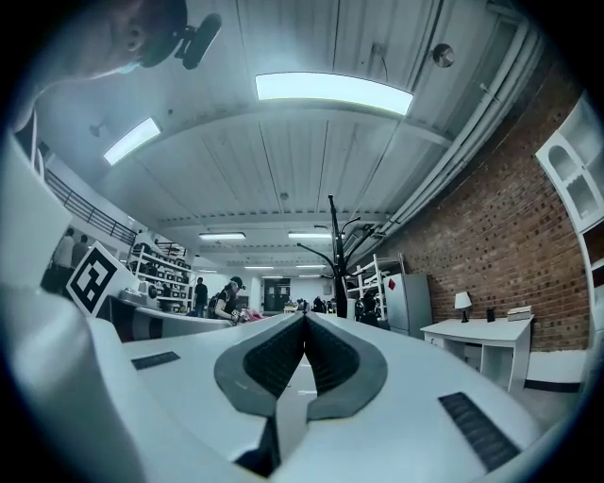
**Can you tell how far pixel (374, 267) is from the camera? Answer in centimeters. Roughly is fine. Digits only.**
297

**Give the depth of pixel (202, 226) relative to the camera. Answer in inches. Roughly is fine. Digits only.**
116

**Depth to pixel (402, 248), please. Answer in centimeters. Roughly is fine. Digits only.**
261

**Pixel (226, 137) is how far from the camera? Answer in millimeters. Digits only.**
1326

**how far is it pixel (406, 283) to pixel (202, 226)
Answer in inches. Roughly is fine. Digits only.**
166

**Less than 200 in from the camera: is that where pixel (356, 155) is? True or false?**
True.

